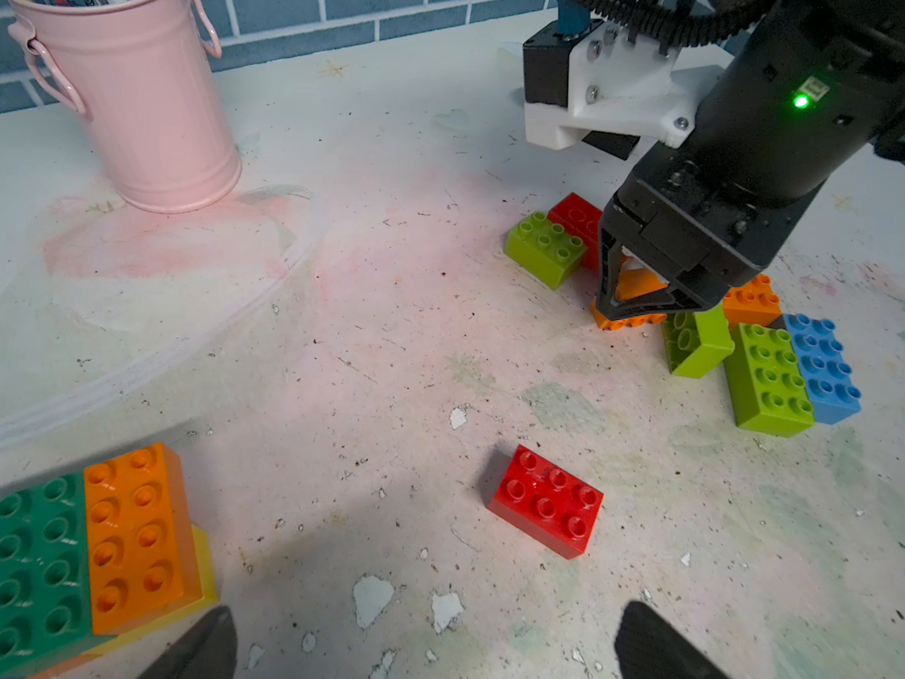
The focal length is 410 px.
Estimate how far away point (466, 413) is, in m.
0.244
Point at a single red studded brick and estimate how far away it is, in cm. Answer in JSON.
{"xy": [546, 500], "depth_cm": 20.0}
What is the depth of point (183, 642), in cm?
8.2
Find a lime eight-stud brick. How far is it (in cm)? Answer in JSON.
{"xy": [768, 376], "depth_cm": 24.6}
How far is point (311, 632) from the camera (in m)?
0.188
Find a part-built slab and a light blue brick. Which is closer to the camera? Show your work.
Part-built slab: pixel (41, 568), depth ≈ 16.0 cm
Light blue brick: pixel (821, 367), depth ≈ 25.1 cm
Compare the depths: 16.0 < 25.1
Closer to the camera: part-built slab
